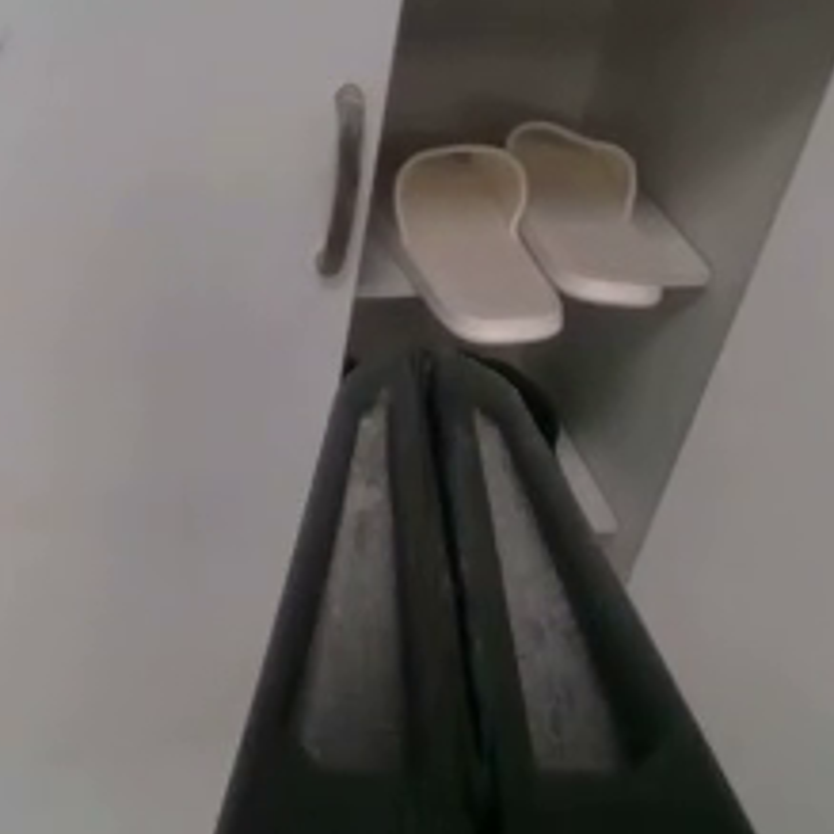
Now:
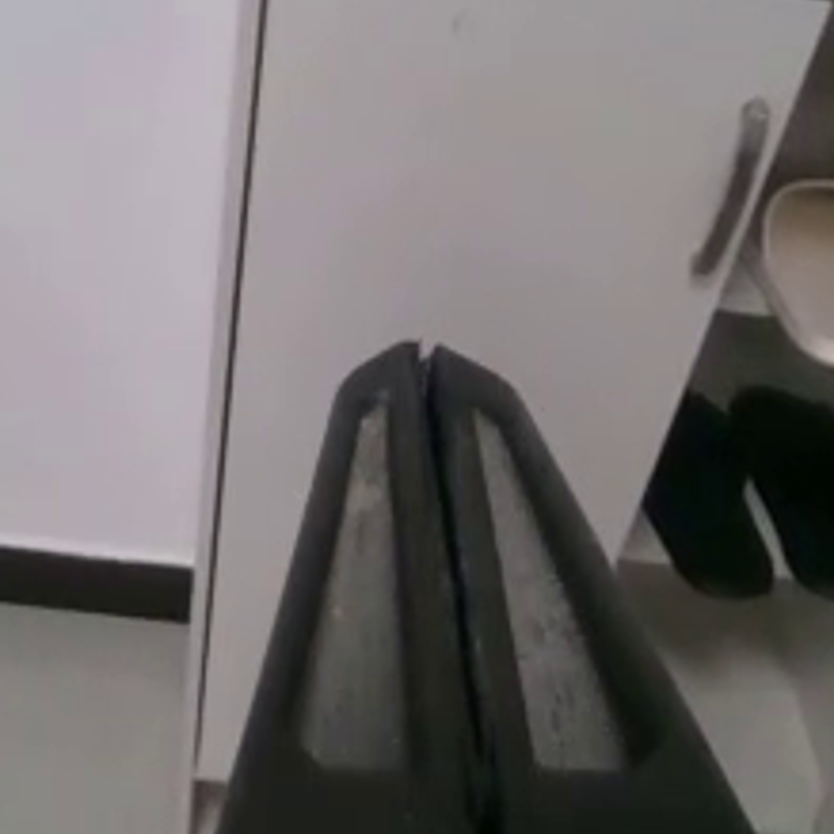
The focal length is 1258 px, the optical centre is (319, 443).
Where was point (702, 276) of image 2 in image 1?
[331, 274]
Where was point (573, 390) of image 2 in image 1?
[222, 412]
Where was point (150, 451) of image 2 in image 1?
out of view
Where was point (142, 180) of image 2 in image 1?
out of view
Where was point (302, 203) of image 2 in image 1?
out of view
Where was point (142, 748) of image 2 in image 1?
out of view
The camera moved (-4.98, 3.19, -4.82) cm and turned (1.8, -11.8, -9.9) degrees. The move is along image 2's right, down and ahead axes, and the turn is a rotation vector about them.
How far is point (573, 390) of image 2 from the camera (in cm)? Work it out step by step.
Match in image 1: (222, 412)
Lens distortion: small
Without the rotation = (222, 412) rotated by (-1.8, 11.8, 9.9) degrees = (484, 458)
Shift in x = 484 - 573 = -89 px
Pixels from centre = 484 - 319 = 165 px
Depth = (focal length * move right - pixels from centre * move ahead) / shift = (1258 * (-4.98) - 165 * (-4.82)) / (-89) = (-6264.84 - (-795.3)) / (-89) = -5469.54 / (-89) = 61.5 cm
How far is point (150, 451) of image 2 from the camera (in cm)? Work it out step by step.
Match in image 1: out of view, so can't triangulate
Estimated depth ~ 97.5 cm
